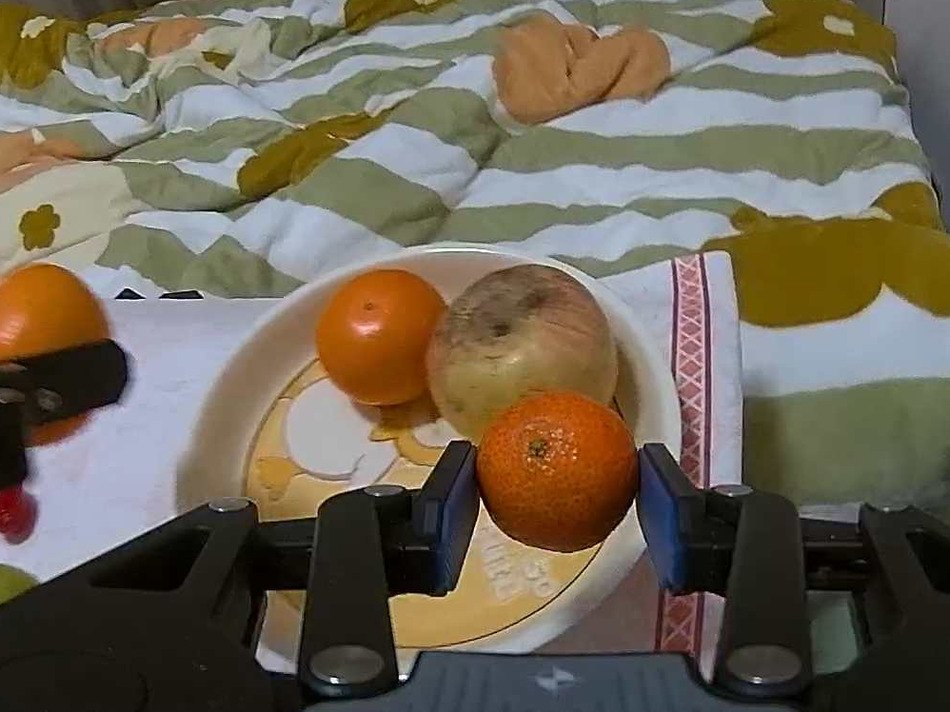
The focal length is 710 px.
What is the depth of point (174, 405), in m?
0.316
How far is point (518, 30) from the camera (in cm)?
85.6
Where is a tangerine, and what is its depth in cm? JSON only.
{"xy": [561, 454], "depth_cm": 12.9}
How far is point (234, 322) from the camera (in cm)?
35.9
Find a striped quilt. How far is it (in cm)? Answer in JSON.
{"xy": [244, 145], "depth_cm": 80.5}
